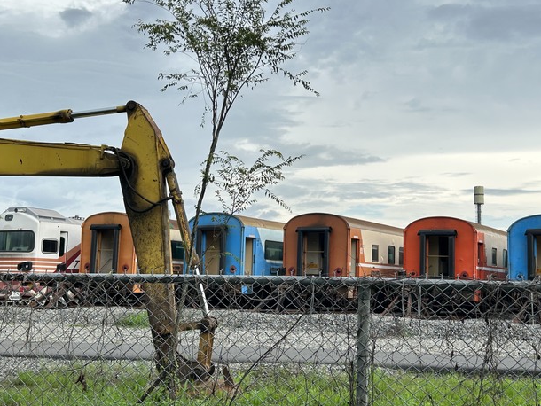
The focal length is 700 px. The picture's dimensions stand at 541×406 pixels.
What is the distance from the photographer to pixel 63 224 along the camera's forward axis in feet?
92.1

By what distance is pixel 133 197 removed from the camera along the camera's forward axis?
7.93 metres

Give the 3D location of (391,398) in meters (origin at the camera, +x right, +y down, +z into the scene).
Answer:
(1.11, 1.80, 6.45)

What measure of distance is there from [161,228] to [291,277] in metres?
3.48

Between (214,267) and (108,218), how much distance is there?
13.7 ft

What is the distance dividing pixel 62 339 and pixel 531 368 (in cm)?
756

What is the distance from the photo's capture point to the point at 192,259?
24.8 ft

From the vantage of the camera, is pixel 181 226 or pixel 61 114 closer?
pixel 181 226

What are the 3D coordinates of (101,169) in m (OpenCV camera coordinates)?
(-2.03, -0.40, 8.48)

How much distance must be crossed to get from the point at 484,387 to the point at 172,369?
251 centimetres

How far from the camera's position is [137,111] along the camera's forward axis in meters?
8.12

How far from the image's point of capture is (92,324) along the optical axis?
6.37 metres

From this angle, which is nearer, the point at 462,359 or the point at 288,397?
the point at 288,397

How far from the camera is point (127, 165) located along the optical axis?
8.13m

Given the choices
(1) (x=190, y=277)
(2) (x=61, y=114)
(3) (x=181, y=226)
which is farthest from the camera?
(2) (x=61, y=114)

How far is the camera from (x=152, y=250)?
7.66 m

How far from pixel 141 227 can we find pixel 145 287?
3.74 feet

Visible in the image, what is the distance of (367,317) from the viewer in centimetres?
433

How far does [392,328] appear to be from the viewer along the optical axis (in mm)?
5843

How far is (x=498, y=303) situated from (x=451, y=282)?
457 mm

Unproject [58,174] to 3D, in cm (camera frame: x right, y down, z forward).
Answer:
(-267, -36, 889)

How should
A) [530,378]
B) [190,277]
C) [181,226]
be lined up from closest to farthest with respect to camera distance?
[190,277] → [530,378] → [181,226]
